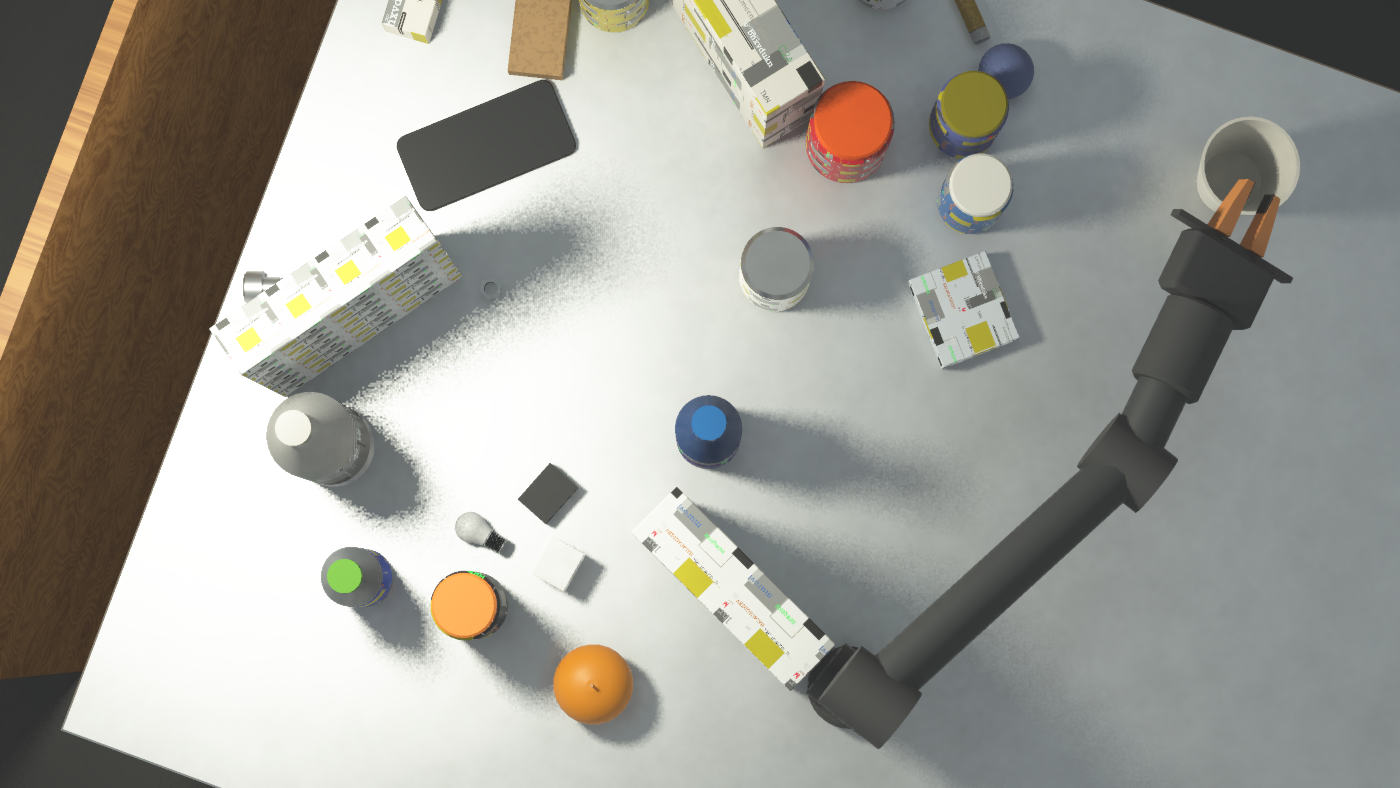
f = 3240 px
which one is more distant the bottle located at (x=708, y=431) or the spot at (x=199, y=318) The spot at (x=199, y=318)
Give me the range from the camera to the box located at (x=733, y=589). About 2.72 metres
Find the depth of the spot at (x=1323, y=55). About 3.87 metres
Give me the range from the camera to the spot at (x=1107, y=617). About 3.00 metres
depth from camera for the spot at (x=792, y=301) About 2.96 metres
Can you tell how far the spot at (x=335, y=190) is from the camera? About 3.03 metres
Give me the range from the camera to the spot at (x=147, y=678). About 3.00 metres
